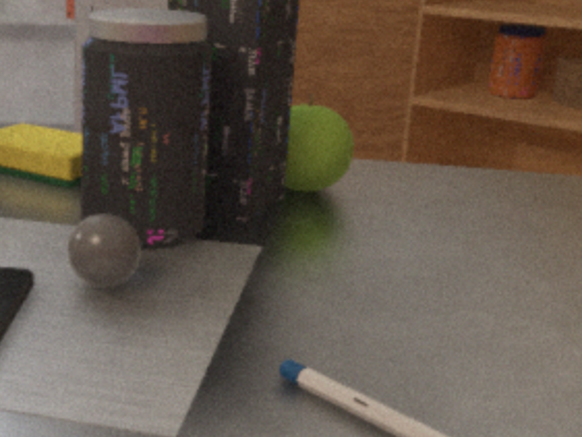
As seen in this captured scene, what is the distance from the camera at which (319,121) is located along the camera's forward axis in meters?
0.747

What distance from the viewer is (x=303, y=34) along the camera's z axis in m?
1.697

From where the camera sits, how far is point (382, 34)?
178.3 centimetres

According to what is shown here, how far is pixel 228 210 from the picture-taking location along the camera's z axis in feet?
2.267

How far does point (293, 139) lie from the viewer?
742 mm

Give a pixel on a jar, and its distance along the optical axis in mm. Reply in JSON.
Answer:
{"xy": [146, 121], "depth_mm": 583}

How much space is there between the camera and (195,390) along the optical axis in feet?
1.437

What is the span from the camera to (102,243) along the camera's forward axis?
0.524m

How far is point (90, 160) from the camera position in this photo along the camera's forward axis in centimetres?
60.5

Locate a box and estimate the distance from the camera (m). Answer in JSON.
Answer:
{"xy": [243, 67], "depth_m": 0.659}
